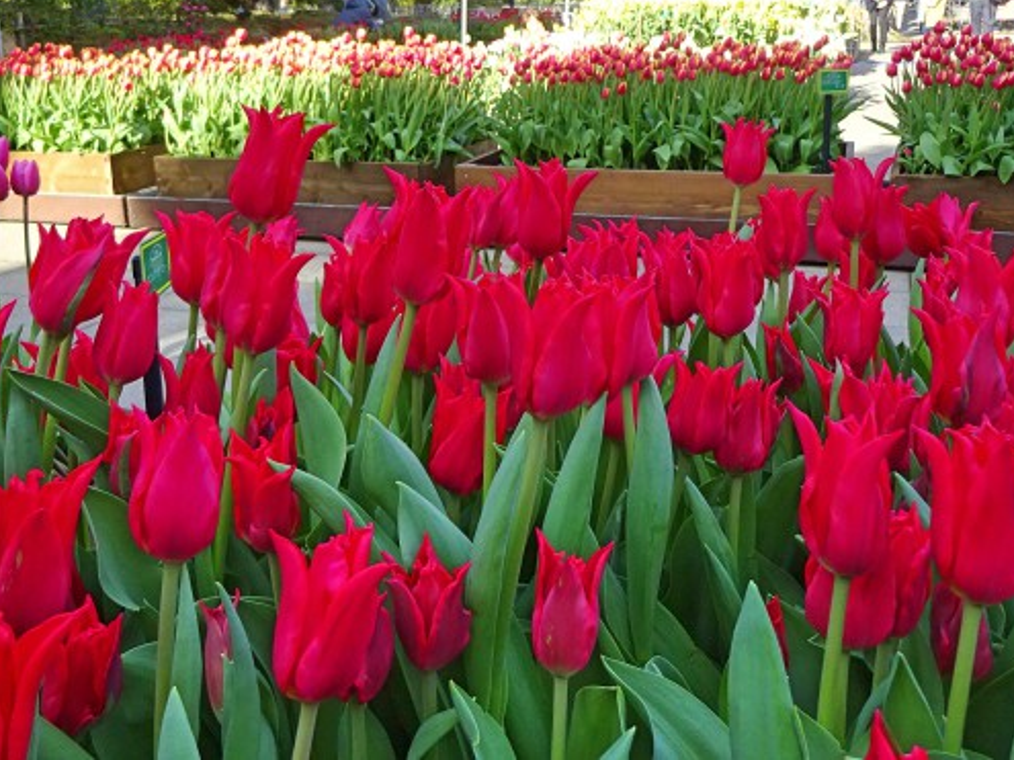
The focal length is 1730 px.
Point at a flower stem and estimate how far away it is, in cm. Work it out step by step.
Location: (515, 564)
Opposite edges: (494, 718), (539, 420)
Apparent size = √((539 − 494)² + (718 − 420)²) = 301 px
True size ≈ 13.5 cm
Depth = focal length × true size / apparent size = 1730 × 13.5 / 301 = 77.6 cm
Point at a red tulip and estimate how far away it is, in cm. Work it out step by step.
Location: (332, 619)
Opposite edges: (330, 699), (347, 519)
Apparent size = √((347 − 330)² + (699 − 519)²) = 181 px
True size ≈ 7.5 cm
Depth = focal length × true size / apparent size = 1730 × 7.5 / 181 = 71.7 cm
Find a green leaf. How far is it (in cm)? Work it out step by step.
Location: (648, 515)
Opposite edges: (640, 658), (654, 384)
Apparent size = √((654 − 640)² + (658 − 384)²) = 274 px
True size ≈ 12.7 cm
Depth = focal length × true size / apparent size = 1730 × 12.7 / 274 = 80.2 cm
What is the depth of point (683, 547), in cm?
83.5
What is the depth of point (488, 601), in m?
0.77
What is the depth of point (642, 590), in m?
0.80
